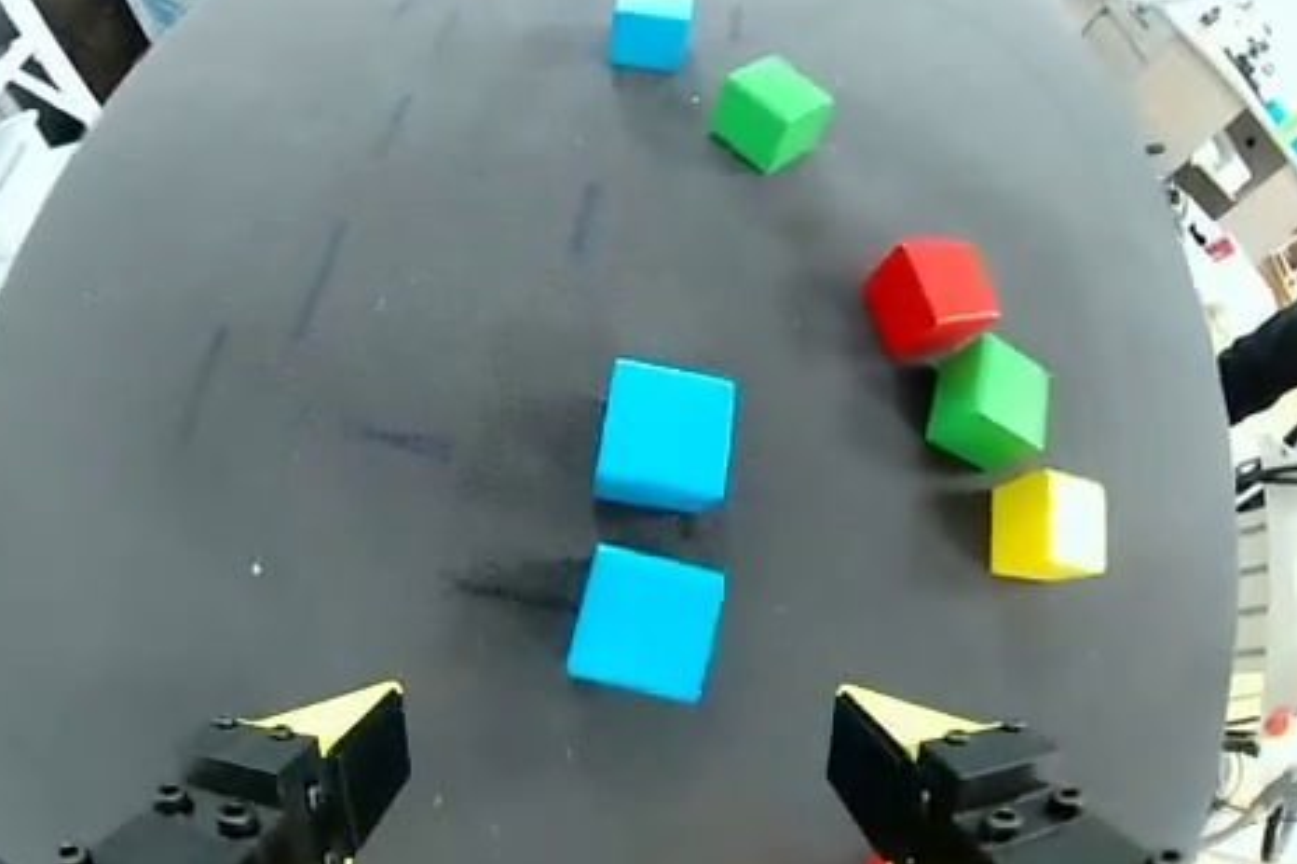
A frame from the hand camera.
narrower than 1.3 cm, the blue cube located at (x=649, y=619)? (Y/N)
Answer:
N.
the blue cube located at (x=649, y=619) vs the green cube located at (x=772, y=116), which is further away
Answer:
The green cube.
